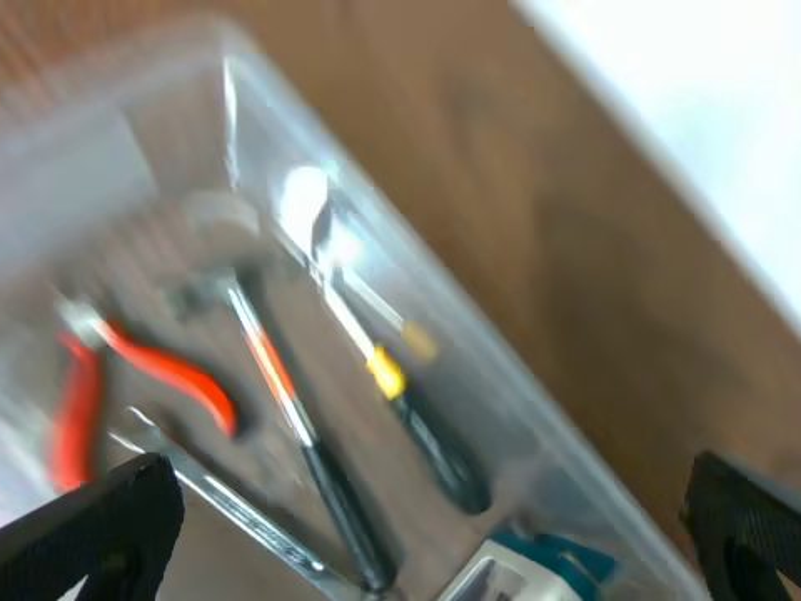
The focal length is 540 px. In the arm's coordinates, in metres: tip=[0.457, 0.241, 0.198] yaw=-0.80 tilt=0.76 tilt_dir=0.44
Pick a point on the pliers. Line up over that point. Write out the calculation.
Pliers: at (90, 334)
Where the gripper would land: (307, 467)
Gap right in the picture ≈ -0.113 m
Gap up in the picture ≈ 0.064 m
Picture right, in the arm's axes = (cos(yaw), sin(yaw)) = (cos(-0.80), sin(-0.80)) = (0.697, -0.717)
Picture up, in the arm's axes = (-sin(yaw), cos(yaw)) = (0.717, 0.697)
Move = gap right * picture right + gap up * picture up = -0.113 * (0.697, -0.717) + 0.064 * (0.717, 0.697) = (-0.033, 0.126) m
Goal = tip + move = (0.457, 0.241) + (-0.033, 0.126) = (0.424, 0.367) m
Length of the move = sqrt((-0.033)^2 + 0.126^2) = 0.130 m
Lined up to begin with (within 0.02 m)? 0.130 >= 0.02, so no
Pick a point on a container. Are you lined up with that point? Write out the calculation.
Container: at (110, 191)
Where the gripper would land: (307, 467)
Gap right in the picture ≈ -0.115 m
Gap up in the picture ≈ 0.143 m
Picture right, in the arm's axes = (cos(yaw), sin(yaw)) = (cos(-0.80), sin(-0.80)) = (0.697, -0.717)
Picture up, in the arm's axes = (-sin(yaw), cos(yaw)) = (0.717, 0.697)
Move = gap right * picture right + gap up * picture up = -0.115 * (0.697, -0.717) + 0.143 * (0.717, 0.697) = (0.022, 0.182) m
Goal = tip + move = (0.457, 0.241) + (0.022, 0.182) = (0.479, 0.423) m
Length of the move = sqrt(0.022^2 + 0.182^2) = 0.183 m
Lined up (within 0.02 m)? 0.183 >= 0.02, so no
